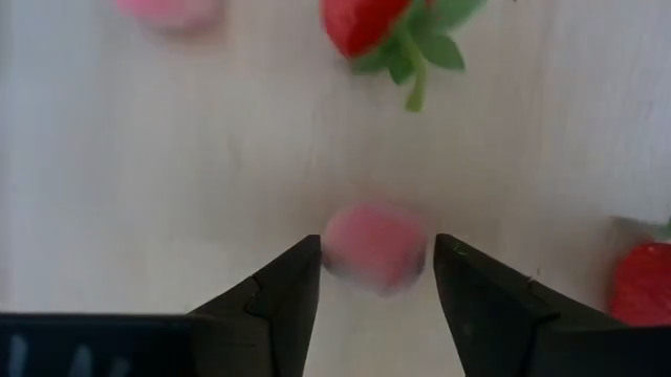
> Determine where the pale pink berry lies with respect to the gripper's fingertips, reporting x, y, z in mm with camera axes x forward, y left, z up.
(-2, -1, 3)
